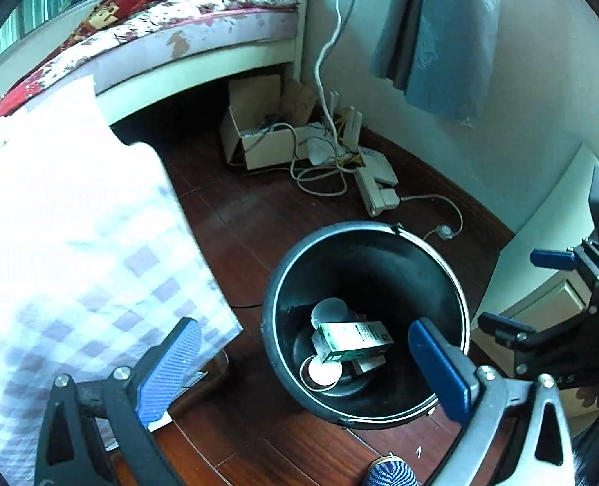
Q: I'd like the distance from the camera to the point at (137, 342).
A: 12.0 centimetres
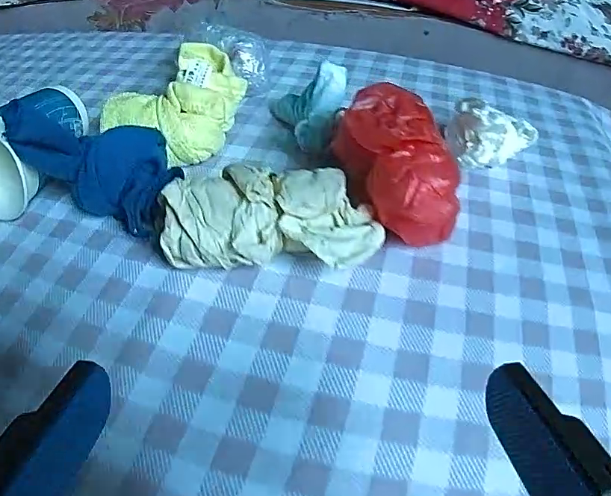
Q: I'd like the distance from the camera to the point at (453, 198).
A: 21.3 centimetres
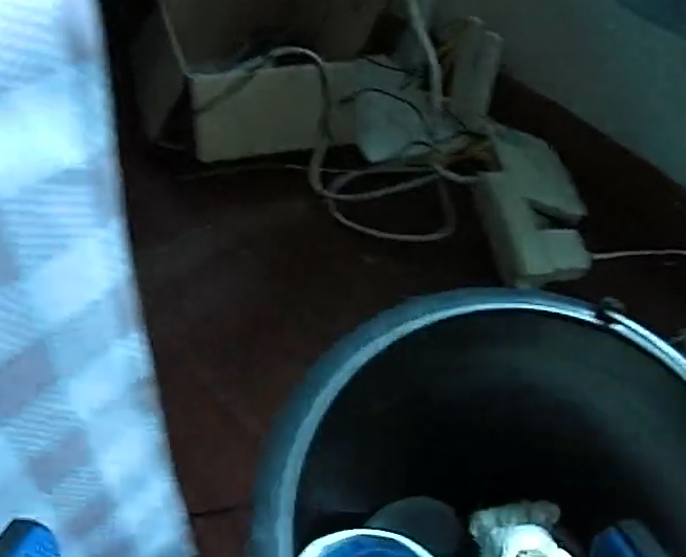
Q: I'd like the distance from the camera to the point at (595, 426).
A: 33.7 centimetres
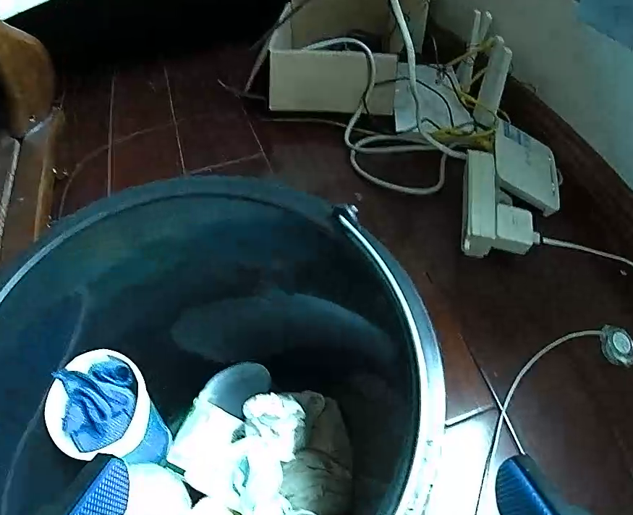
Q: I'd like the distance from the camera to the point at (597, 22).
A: 31.5 centimetres
